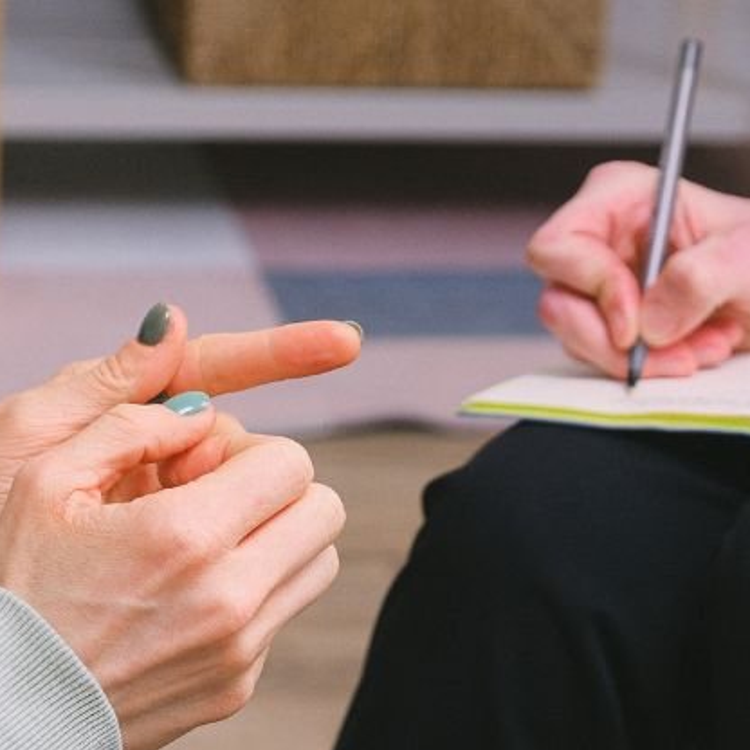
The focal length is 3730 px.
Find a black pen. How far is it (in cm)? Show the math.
Location: (669, 181)
Opposite edges: (633, 386), (691, 40)
Apparent size = sqrt((691 - 633)^2 + (386 - 40)^2) = 351 px
True size ≈ 14.2 cm
Distance = focal length * true size / apparent size = 3730 * 14.2 / 351 = 150.9 cm
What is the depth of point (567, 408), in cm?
145.0
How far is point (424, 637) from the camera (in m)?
1.408
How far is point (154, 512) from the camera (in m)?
1.166
